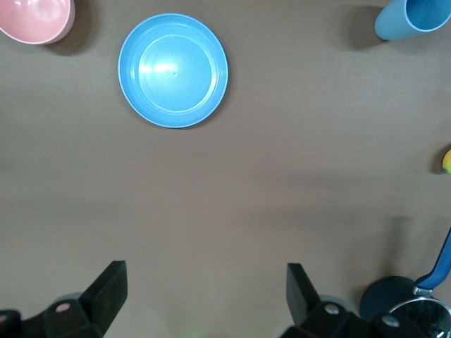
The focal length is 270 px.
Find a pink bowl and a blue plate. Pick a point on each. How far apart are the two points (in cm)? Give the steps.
Pink bowl: pixel (30, 21), depth: about 47.9 cm
Blue plate: pixel (173, 67), depth: about 50.9 cm
Offset across the image: about 25.6 cm
Depth offset = 50.9 - 47.9 = 3.0 cm
Total distance = sqrt(offset across the image^2 + depth offset^2) = sqrt(25.6^2 + 3.0^2) = 25.8 cm
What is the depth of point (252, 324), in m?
0.648
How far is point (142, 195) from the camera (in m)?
0.568
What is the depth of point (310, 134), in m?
0.550
